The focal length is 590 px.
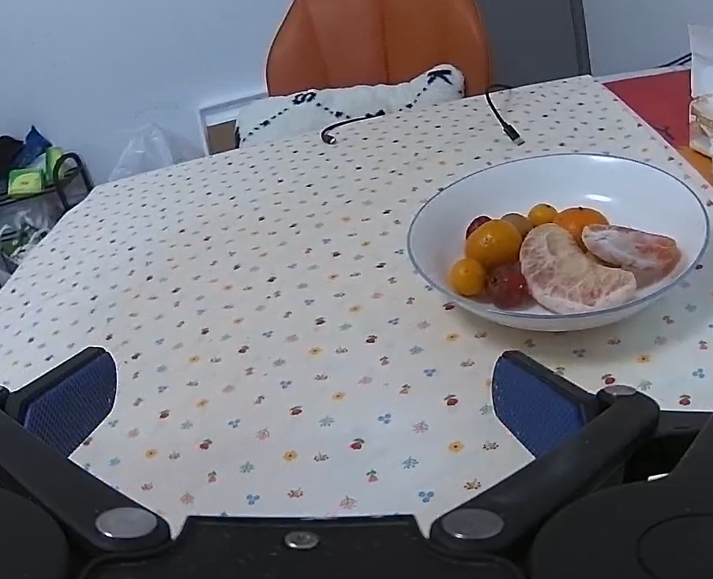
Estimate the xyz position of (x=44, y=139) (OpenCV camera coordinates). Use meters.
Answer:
(-1.154, -0.537, 1.920)

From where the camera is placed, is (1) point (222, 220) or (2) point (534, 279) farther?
(1) point (222, 220)

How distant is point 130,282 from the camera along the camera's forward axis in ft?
1.70

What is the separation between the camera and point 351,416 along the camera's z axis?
1.078ft

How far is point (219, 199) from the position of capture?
0.64m

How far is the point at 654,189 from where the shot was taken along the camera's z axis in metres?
0.39

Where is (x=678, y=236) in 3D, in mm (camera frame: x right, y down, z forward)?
(215, -29, 351)

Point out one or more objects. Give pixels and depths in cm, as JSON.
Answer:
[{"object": "white bowl", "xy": [599, 178], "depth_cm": 42.6}]

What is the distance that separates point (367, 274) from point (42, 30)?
1915 millimetres

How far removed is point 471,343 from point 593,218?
0.377ft

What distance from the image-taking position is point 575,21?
1.77 metres

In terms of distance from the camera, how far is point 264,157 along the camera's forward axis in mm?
720

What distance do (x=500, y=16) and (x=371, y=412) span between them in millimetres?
1791

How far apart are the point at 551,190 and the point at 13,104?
6.926 feet

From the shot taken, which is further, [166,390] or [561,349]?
[166,390]

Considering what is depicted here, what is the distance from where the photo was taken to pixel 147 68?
5.994ft

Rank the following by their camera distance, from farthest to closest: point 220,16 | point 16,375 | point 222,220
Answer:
point 220,16 > point 222,220 > point 16,375

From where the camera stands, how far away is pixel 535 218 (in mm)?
408
